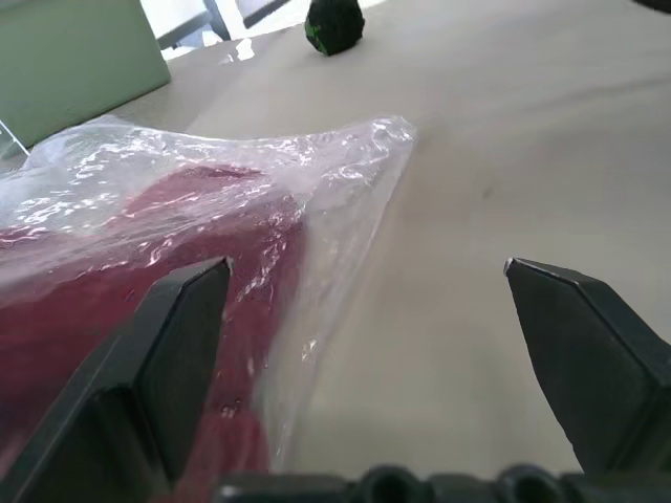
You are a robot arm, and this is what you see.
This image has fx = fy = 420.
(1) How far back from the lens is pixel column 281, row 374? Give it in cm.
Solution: 14.1 cm
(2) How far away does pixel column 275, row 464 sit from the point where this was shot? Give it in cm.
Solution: 12.1 cm
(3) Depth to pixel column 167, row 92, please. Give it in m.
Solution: 0.457 m
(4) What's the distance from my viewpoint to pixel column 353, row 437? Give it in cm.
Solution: 12.2 cm
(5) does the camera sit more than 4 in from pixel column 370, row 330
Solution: yes
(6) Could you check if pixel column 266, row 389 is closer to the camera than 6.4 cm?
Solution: no
